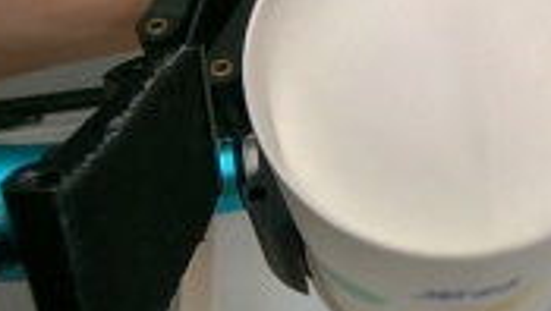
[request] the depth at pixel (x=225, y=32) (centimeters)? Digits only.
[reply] 17.4
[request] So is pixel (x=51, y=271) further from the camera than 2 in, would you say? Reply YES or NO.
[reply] YES
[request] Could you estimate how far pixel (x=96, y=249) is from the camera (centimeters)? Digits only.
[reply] 7.7
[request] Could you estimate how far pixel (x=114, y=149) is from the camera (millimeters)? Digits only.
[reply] 81
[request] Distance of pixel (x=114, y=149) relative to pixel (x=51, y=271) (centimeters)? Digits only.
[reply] 1.5
